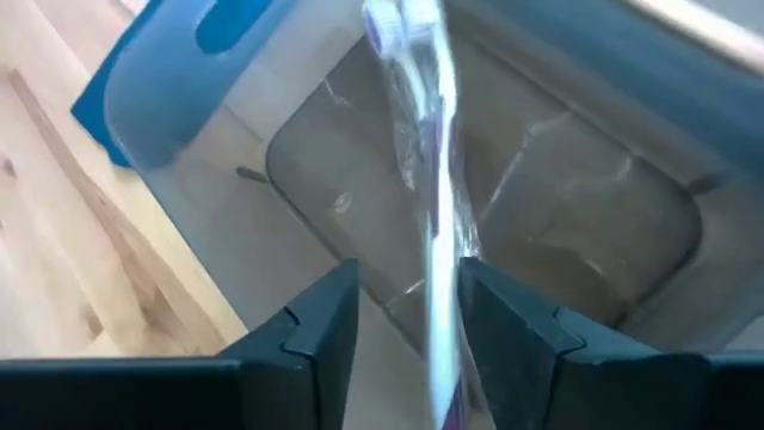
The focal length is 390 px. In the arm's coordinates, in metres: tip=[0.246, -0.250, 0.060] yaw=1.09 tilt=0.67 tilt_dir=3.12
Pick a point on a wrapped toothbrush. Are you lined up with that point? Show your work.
Wrapped toothbrush: at (432, 227)
Spot straight below the gripper: (439, 282)
Error right in the image ≈ -0.003 m
Error up in the image ≈ 0.021 m
Image right, in the arm's axes = (cos(yaw), sin(yaw)) = (cos(1.09), sin(1.09)) = (0.462, 0.887)
Image up, in the arm's axes = (-sin(yaw), cos(yaw)) = (-0.887, 0.462)
Move = error right × image right + error up × image up = -0.003 × (0.462, 0.887) + 0.021 × (-0.887, 0.462) = (-0.020, 0.007) m
Goal = tip + move = (0.246, -0.250) + (-0.020, 0.007) = (0.226, -0.243) m
Distance to move = √((-0.020)² + 0.007²) = 0.021 m
Lined up (within 0.02 m)? 0.021 ≥ 0.02, so no
